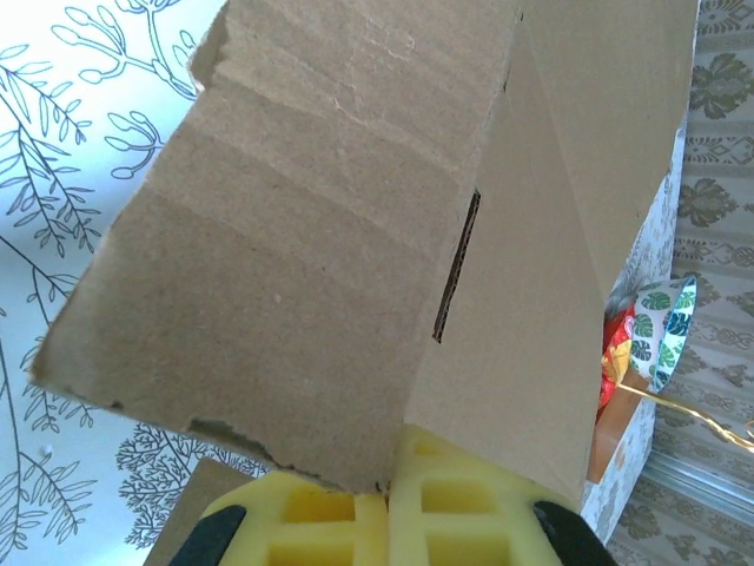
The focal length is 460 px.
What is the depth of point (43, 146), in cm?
10.9
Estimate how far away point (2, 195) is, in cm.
10.5
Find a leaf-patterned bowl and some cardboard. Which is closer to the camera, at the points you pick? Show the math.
Leaf-patterned bowl: pixel (666, 303), depth ≈ 43.2 cm
Cardboard: pixel (391, 177), depth ≈ 8.2 cm
Comparison: 8.2 < 43.2
Closer to the camera: cardboard
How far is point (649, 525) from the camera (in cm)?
82.5
